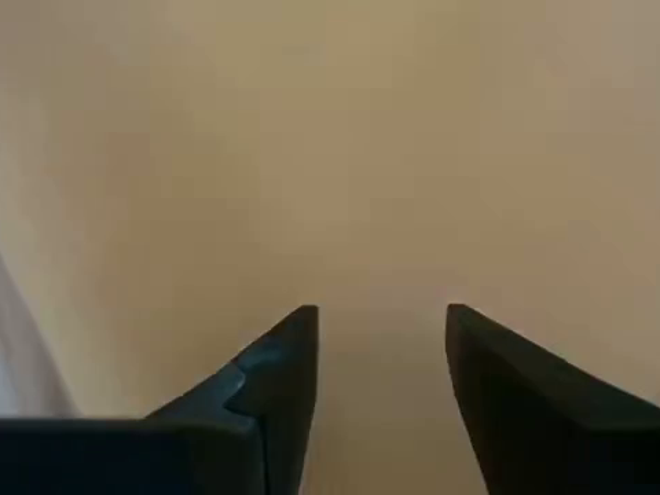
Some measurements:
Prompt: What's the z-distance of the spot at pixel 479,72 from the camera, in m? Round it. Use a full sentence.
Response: From the lens, the spot at pixel 479,72 is about 0.16 meters away.

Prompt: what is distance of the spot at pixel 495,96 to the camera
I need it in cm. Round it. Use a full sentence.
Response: In this image, the depth of the spot at pixel 495,96 is roughly 16 centimeters.

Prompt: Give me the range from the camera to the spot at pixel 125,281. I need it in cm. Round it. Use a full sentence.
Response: The spot at pixel 125,281 lies at roughly 14 centimeters from the camera.

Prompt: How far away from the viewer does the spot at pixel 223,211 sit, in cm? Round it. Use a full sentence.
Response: The spot at pixel 223,211 is at a depth of 15 centimeters.

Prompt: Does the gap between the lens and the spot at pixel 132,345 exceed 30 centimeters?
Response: No

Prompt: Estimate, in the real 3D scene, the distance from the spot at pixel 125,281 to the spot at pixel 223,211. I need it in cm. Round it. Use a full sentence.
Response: The Euclidean distance from the spot at pixel 125,281 to the spot at pixel 223,211 measures 4 centimeters.

